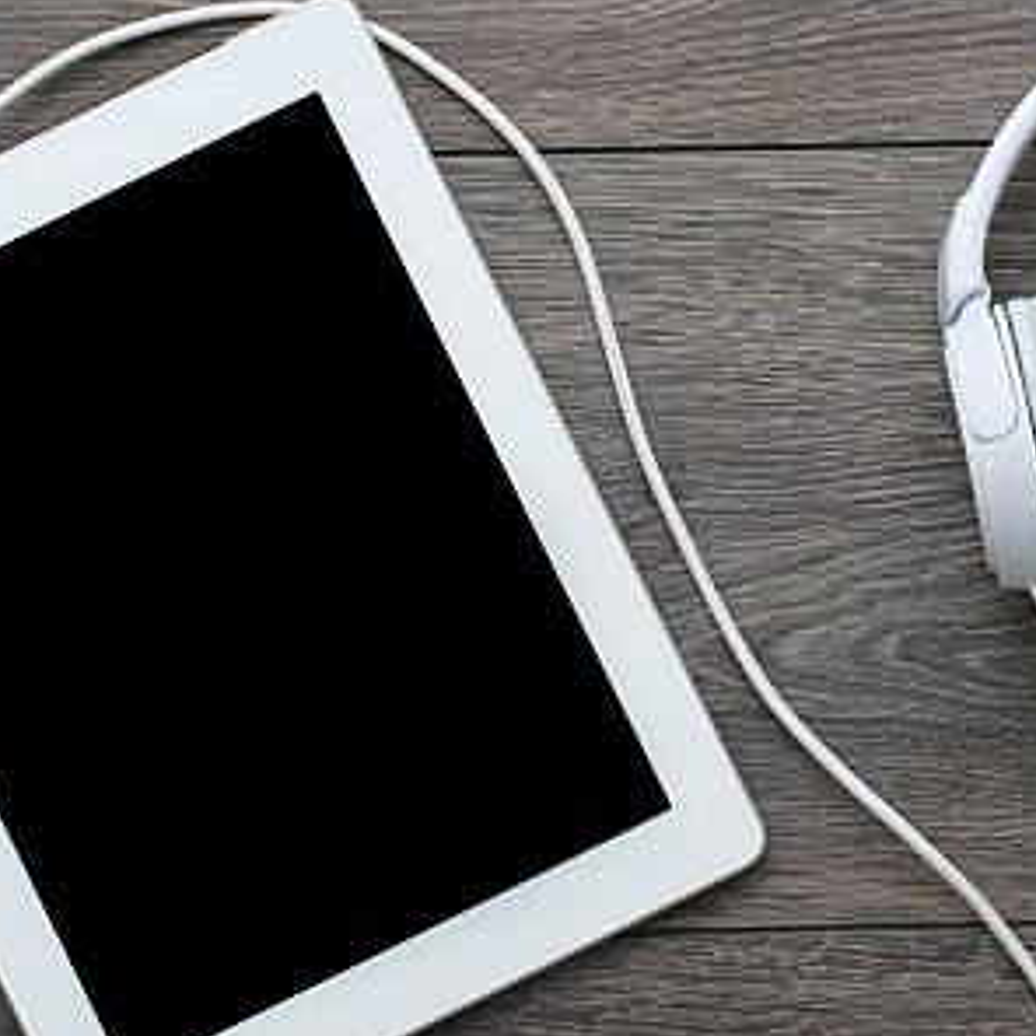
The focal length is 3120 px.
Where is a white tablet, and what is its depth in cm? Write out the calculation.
Position in the image: (225, 586)
Opposite edges: (15, 155), (435, 1016)
Size in the image = sqrt((435 - 15)^2 + (1016 - 155)^2) = 958 px
Actual size: about 24.3 cm
Depth = focal length * actual size / size in the image = 3120 * 24.3 / 958 = 79.1 cm
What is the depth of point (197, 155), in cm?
79.5
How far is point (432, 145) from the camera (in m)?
0.812
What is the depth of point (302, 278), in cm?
79.3
